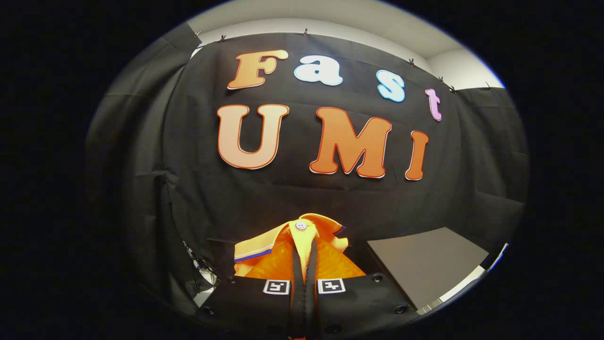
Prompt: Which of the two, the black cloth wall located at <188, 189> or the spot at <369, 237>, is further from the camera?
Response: The spot at <369, 237> is farther.

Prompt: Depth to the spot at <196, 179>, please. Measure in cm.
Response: 60.6cm or so.

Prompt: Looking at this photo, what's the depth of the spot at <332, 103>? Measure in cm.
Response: 61.0cm from the camera.

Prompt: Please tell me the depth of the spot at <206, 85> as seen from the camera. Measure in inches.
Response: Somewhere near 20.9in.

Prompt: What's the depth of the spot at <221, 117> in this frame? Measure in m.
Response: Somewhere near 0.570m.

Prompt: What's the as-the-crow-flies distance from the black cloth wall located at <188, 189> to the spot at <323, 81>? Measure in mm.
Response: 894mm or so.

